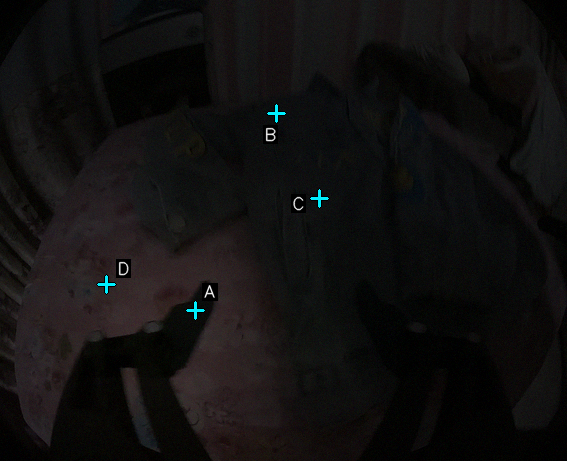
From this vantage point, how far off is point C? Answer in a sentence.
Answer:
Point C lies at roughly 0.229 m from the camera.
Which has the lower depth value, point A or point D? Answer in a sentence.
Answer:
Checking point A against point D, the one with less depth is point A.
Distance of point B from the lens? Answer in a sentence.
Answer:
The camera is separated from point B by 0.371 m.
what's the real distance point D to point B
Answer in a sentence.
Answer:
As the crow flies, point D to point B is 0.380 m.
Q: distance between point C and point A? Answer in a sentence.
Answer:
distance from point C to point A is roughly 0.177 m
